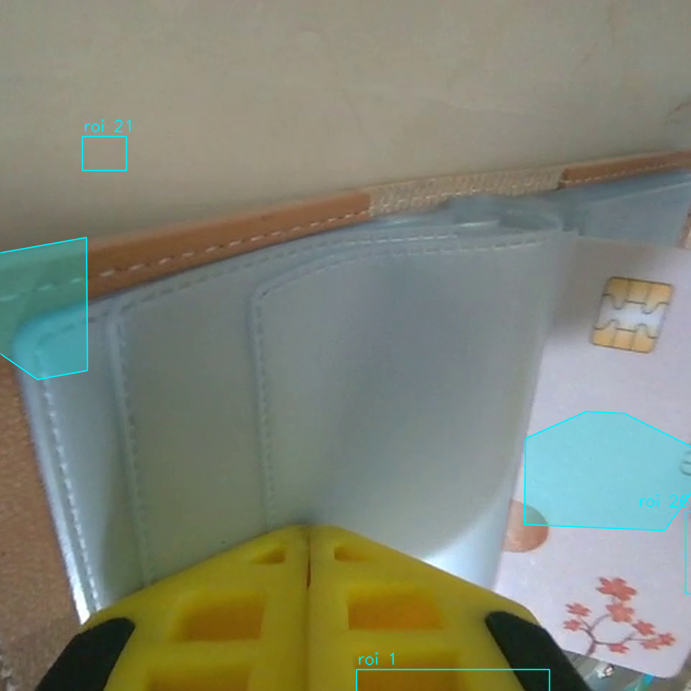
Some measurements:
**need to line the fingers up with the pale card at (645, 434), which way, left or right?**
Right

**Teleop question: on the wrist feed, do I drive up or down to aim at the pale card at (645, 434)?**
Up

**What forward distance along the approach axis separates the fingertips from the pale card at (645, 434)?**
~12 millimeters

